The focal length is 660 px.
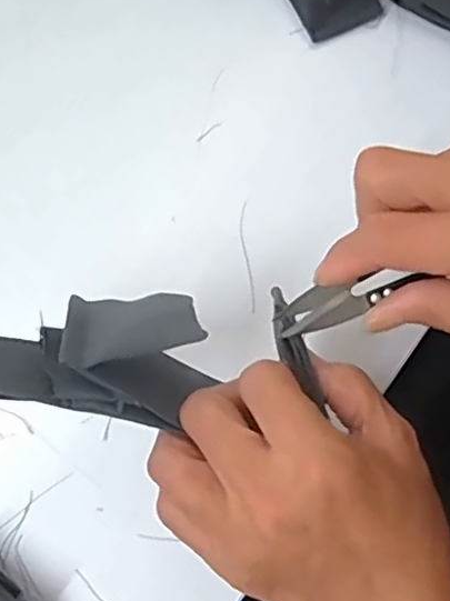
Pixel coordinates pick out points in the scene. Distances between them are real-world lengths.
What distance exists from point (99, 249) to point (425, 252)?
0.222m

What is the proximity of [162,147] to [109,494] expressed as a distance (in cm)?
19.8

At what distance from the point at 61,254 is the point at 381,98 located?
0.689 ft

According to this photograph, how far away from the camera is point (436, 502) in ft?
0.818

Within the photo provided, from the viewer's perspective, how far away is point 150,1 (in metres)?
0.406

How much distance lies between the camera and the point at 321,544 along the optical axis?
0.225 m

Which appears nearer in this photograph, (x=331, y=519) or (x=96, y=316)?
(x=331, y=519)

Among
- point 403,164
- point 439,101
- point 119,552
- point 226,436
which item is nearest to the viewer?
point 403,164

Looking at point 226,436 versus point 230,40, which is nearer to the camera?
point 226,436

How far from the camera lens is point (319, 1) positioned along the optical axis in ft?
1.261

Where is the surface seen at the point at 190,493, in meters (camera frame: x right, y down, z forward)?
(-0.013, 0.068, 0.240)

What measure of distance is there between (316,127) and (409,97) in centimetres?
5.9

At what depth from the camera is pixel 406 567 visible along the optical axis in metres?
0.231

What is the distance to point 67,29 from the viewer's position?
40.7 cm

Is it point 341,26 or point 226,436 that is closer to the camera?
point 226,436

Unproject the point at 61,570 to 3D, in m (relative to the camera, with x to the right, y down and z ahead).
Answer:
(-0.086, 0.140, 0.351)

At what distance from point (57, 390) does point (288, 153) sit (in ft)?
0.696

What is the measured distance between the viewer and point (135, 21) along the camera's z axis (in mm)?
405

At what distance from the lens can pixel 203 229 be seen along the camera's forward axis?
37.9 cm

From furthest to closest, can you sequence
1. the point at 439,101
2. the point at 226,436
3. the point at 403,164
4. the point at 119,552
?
the point at 439,101
the point at 119,552
the point at 226,436
the point at 403,164

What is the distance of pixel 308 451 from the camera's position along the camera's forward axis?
0.222 metres

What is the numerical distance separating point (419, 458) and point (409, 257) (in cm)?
8.4

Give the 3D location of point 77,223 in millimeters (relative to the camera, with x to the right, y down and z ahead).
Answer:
(-88, -46, 386)
